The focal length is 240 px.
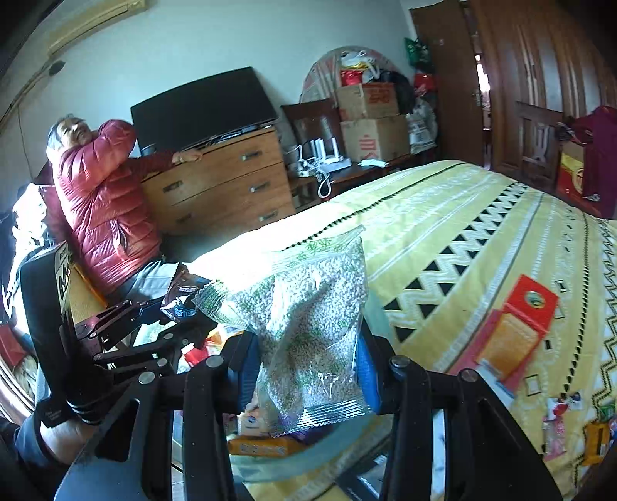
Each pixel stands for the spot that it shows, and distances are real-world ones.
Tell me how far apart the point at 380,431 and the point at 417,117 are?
211.6cm

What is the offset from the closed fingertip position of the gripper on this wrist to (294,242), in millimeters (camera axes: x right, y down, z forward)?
(-37, -74, 505)

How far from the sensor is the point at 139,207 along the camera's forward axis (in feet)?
2.236

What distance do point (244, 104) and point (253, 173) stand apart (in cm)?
47.3

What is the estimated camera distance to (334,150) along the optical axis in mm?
1390

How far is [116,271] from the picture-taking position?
0.633 m

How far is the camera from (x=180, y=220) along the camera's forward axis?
104.6 centimetres

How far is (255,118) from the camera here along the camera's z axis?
116.2cm

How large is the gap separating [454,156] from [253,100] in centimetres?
199.6

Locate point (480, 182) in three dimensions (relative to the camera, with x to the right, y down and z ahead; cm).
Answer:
(72.7, -31.5, 76.5)

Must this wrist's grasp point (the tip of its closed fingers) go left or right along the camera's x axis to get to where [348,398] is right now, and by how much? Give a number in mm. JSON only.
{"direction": "right", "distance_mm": 19}

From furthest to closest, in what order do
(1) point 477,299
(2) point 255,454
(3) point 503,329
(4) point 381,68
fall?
1. (4) point 381,68
2. (1) point 477,299
3. (3) point 503,329
4. (2) point 255,454

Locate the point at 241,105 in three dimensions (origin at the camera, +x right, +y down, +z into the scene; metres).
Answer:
(-0.385, -0.881, 1.131)

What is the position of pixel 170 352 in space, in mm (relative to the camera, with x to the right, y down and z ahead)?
(-89, 62, 125)

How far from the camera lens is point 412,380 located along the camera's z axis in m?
0.064

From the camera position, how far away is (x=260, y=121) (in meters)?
1.170

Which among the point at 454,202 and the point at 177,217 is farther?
the point at 177,217

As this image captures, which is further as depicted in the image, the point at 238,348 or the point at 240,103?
the point at 240,103

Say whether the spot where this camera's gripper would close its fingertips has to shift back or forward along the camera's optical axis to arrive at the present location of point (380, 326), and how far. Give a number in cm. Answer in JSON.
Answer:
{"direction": "forward", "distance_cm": 11.5}

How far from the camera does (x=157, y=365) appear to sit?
10.5 cm

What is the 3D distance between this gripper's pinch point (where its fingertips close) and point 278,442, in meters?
0.173

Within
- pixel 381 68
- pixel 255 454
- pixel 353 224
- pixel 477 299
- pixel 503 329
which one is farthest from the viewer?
pixel 381 68

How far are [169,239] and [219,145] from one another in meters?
0.506

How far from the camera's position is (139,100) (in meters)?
0.926

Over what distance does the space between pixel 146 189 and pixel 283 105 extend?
1.031m

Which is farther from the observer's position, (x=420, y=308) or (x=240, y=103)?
(x=240, y=103)

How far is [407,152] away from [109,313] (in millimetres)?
1925
